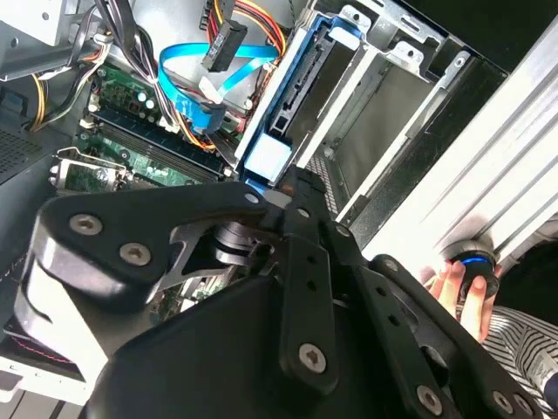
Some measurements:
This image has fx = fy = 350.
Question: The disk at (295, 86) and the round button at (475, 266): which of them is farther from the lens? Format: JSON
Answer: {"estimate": "round button"}

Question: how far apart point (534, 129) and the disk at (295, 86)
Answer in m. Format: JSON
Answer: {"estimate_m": 0.314}

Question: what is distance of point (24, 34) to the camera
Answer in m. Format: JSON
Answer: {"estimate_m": 0.212}

